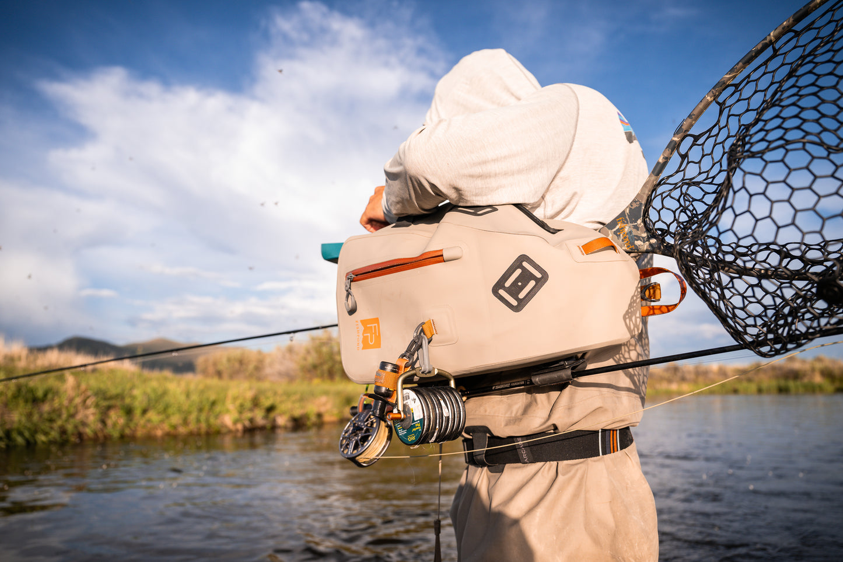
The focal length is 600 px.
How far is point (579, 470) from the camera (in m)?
1.00
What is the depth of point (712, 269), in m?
0.90
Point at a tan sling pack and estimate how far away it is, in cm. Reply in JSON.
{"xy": [483, 291], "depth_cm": 92.8}
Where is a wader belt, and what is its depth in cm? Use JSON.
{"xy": [544, 447], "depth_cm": 102.0}
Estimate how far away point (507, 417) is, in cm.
106.5
